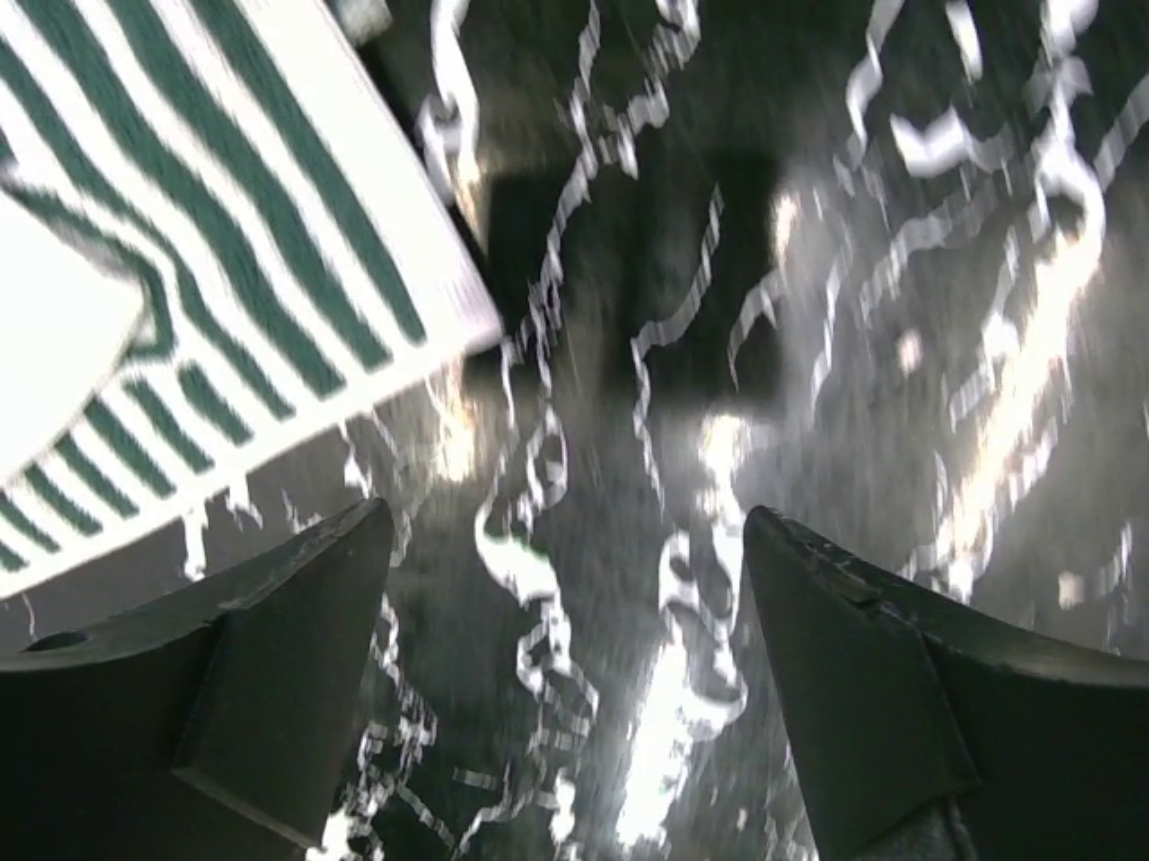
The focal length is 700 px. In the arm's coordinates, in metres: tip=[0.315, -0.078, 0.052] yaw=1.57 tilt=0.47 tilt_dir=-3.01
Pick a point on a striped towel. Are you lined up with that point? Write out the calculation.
Striped towel: at (270, 235)
Spot straight below the gripper: (580, 444)
Offset right in the image ≈ -0.075 m
Offset up in the image ≈ 0.054 m
Image right, in the arm's axes = (cos(yaw), sin(yaw)) = (cos(1.57), sin(1.57)) = (0.001, 1.000)
Image up, in the arm's axes = (-sin(yaw), cos(yaw)) = (-1.000, 0.001)
Move = offset right × image right + offset up × image up = -0.075 × (0.001, 1.000) + 0.054 × (-1.000, 0.001) = (-0.054, -0.075) m
Goal = tip + move = (0.315, -0.078) + (-0.054, -0.075) = (0.261, -0.153) m
Distance to move = √((-0.054)² + (-0.075)²) = 0.092 m
Lined up (within 0.02 m)? 0.092 ≥ 0.02, so no
